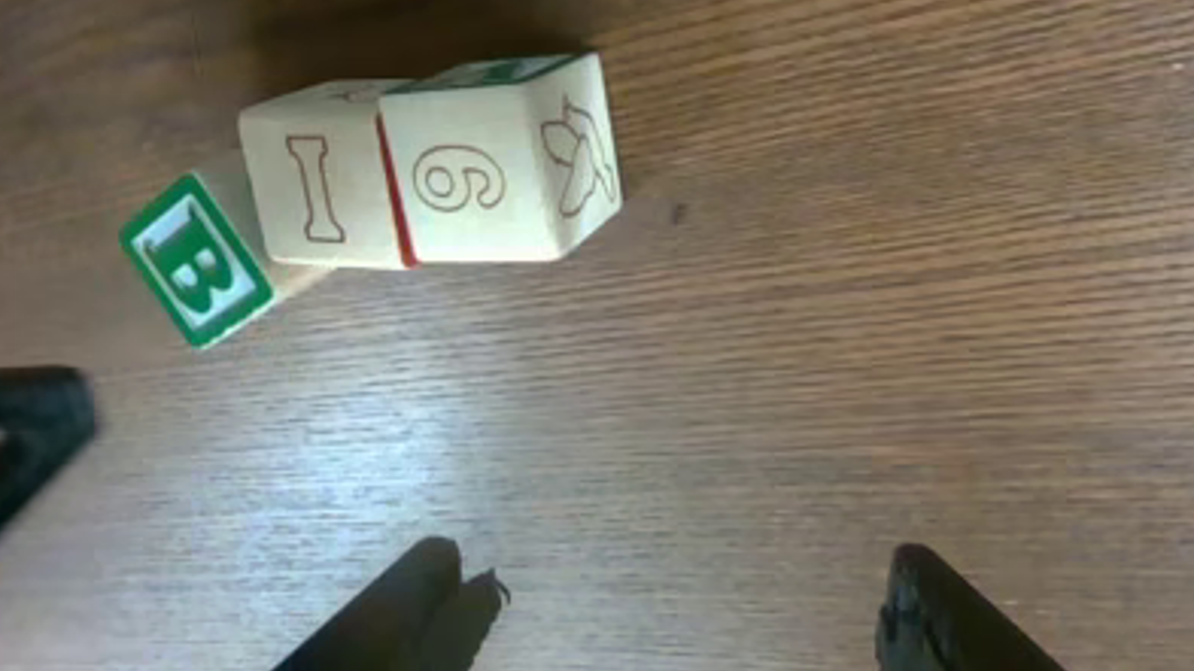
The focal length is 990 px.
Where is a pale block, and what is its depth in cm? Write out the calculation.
Pixel: (499, 126)
Endpoints: (395, 180), (611, 146)
Apparent span = √((611 - 395)² + (180 - 146)²) = 219 px
Real span ≈ 3.8 cm
Distance = focal length · real span / apparent span = 990 · 3.8 / 219 = 17.2 cm
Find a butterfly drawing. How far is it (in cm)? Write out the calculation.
Pixel: (572, 141)
Endpoints: (564, 99), (588, 196)
Apparent span = √((588 - 564)² + (196 - 99)²) = 100 px
Real span ≈ 1.8 cm
Distance = focal length · real span / apparent span = 990 · 1.8 / 100 = 17.8 cm
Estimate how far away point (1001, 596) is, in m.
0.19
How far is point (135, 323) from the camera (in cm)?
25.2
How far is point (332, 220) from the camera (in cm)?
17.8
